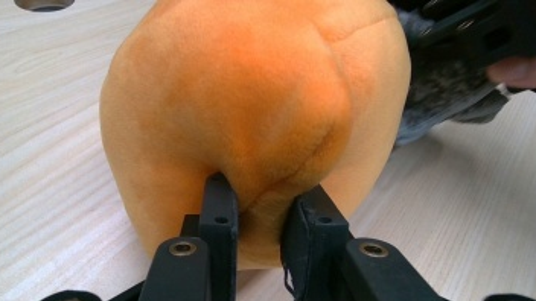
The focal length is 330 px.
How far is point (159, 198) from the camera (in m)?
0.103
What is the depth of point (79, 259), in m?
0.152
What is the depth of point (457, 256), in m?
0.179
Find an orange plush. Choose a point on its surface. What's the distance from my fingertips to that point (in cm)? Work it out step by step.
Where the fingertips would meet: pixel (258, 204), depth ≈ 11.4 cm
Orange plush: pixel (255, 87), depth ≈ 7.5 cm
Forward = object depth − fingertip depth = 7.5 − 11.4 = -3.9 cm
Right of the fingertips ≈ -0.4 cm
Down from the fingertips ≈ -2.9 cm
Straight-line distance = √(forward² + right² + down²) = √((-3.9)² + (-0.4)² + (-2.9)²) = 4.9 cm
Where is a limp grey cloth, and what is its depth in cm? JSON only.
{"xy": [453, 95], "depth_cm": 17.6}
